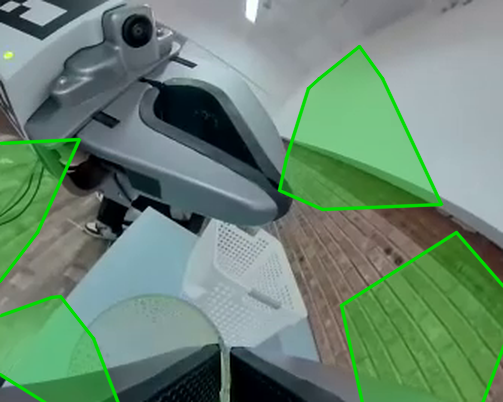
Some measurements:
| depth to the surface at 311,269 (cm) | 112 |
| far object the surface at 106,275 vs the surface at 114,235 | surface at 114,235 |
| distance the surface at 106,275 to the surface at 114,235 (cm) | 122 |
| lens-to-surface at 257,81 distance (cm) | 435 |
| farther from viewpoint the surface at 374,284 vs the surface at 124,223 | surface at 124,223 |
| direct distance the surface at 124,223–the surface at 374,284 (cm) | 156 |
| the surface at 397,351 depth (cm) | 52 |
